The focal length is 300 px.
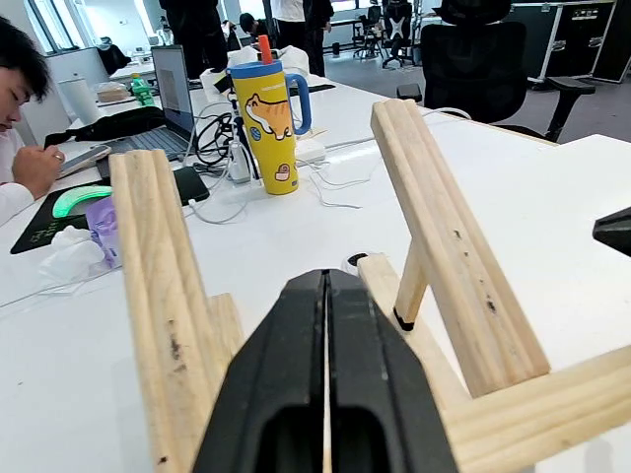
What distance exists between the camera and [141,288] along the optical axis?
0.136m

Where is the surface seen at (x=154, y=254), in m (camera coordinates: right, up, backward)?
(-0.082, 0.002, -0.146)

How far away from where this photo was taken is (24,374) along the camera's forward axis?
31.4 centimetres

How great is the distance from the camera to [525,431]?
0.323ft

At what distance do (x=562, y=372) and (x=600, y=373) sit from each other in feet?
0.059

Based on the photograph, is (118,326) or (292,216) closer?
(118,326)

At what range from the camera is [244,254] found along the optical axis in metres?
0.442

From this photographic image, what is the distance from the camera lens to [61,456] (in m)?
0.245

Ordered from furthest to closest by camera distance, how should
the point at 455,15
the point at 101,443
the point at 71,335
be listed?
1. the point at 455,15
2. the point at 71,335
3. the point at 101,443

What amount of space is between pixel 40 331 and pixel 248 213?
324 millimetres

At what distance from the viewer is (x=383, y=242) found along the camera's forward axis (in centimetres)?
42.4

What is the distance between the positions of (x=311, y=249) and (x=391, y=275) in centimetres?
14.9

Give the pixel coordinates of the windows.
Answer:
[55, 19]

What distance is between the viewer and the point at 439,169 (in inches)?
6.98

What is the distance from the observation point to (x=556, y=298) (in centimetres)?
31.6

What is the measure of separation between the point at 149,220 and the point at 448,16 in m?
1.883

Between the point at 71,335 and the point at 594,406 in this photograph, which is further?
the point at 71,335

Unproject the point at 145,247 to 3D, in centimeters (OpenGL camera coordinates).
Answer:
(-8.7, 0.5, -14.7)
